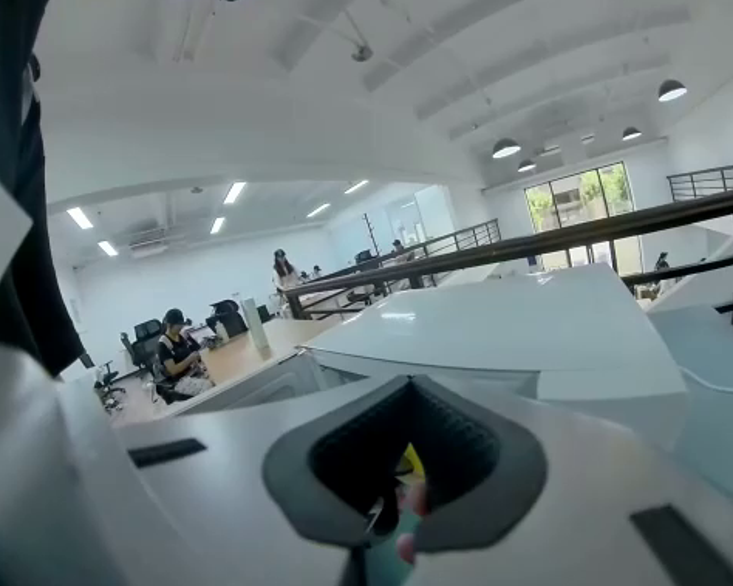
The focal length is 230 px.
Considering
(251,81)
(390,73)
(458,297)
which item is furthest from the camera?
(390,73)

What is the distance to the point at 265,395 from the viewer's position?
0.339m

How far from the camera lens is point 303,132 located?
8.458ft

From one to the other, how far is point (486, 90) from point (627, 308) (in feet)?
16.242

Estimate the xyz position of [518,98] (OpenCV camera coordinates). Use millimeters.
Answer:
(2889, -3872, 3039)

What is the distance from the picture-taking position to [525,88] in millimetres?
2727

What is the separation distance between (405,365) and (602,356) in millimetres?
176

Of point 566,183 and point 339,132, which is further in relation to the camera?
point 566,183

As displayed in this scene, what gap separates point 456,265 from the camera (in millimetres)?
932

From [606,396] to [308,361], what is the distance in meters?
0.376

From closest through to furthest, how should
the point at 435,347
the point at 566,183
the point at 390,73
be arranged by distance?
the point at 435,347 < the point at 390,73 < the point at 566,183

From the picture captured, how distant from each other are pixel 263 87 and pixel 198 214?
3.376 m

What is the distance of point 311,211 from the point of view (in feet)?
17.595

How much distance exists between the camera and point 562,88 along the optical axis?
2.450 m

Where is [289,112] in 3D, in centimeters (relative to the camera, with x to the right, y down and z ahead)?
(-106.1, -220.8, 243.4)

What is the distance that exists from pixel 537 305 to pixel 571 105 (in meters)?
6.360

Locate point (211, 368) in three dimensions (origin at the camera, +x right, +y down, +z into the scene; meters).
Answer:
(-0.945, 0.467, 1.329)

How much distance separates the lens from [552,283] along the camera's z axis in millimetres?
265

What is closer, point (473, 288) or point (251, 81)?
point (473, 288)

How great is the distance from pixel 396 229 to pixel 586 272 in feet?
16.063

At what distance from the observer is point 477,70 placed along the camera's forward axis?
8.239 feet

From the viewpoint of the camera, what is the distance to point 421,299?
1.432 feet

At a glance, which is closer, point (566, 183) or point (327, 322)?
point (327, 322)
